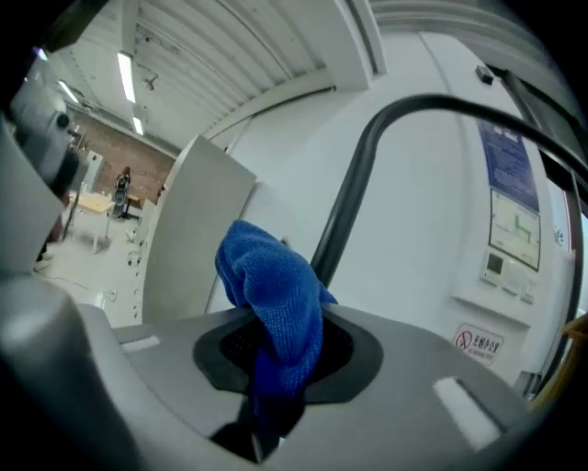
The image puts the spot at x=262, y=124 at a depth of 1111 mm.
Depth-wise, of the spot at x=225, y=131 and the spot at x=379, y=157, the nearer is the spot at x=379, y=157.
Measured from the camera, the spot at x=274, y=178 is 782 mm away.
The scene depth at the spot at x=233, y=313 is 82 mm.
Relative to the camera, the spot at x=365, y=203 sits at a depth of 494 mm.
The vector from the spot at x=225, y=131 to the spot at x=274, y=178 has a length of 1790 mm.
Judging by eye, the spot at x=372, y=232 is 458 mm from the camera.
